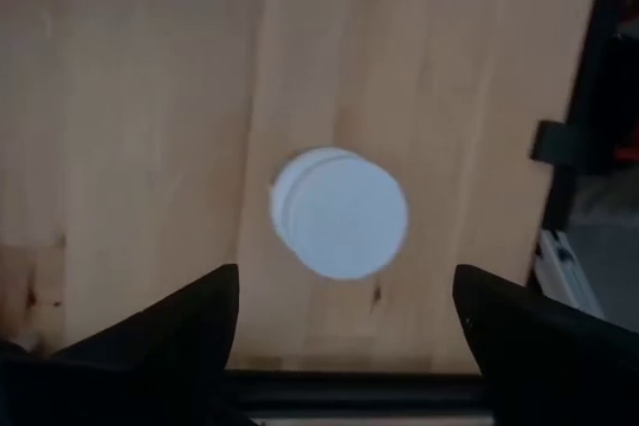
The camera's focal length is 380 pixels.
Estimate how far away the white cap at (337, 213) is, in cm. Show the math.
Real span ≈ 4.3 cm
Endpoints: (310, 269), (365, 160)
Span in pixels = √((365 - 310)² + (269 - 160)²) = 122 px
Depth = focal length × real span / span in pixels = 380 × 4.3 / 122 = 13.4 cm
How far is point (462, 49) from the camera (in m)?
0.229
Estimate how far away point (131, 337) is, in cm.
6.3
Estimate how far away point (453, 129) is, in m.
0.238
